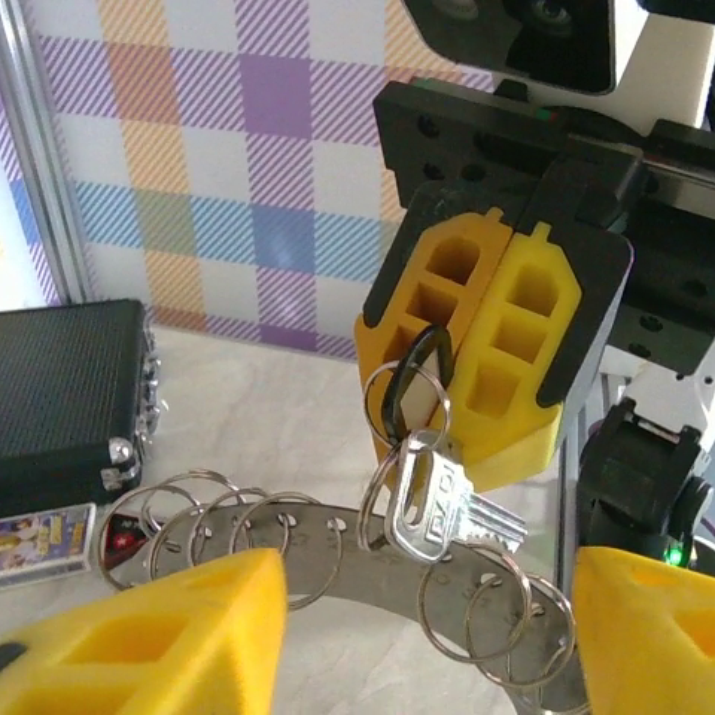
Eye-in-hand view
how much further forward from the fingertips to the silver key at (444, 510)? ~27mm.
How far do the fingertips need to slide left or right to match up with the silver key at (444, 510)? Right 4mm.
